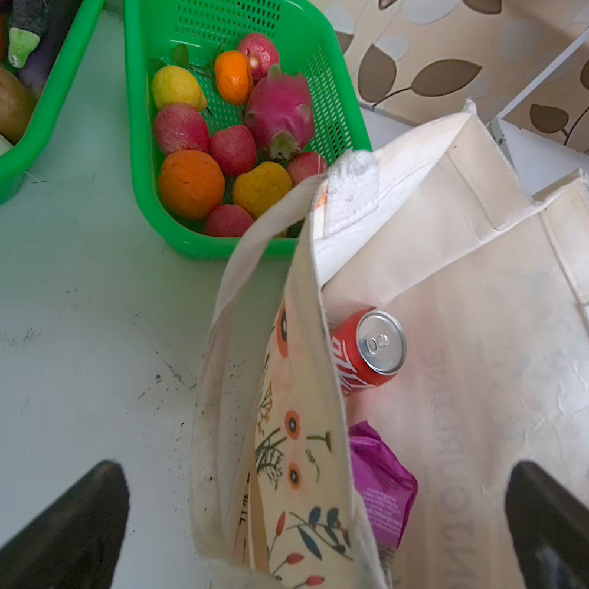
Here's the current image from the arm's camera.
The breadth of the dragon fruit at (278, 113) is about 8.1 cm.
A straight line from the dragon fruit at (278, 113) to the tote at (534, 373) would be 35.0 cm long.
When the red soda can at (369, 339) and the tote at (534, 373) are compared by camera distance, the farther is the red soda can.
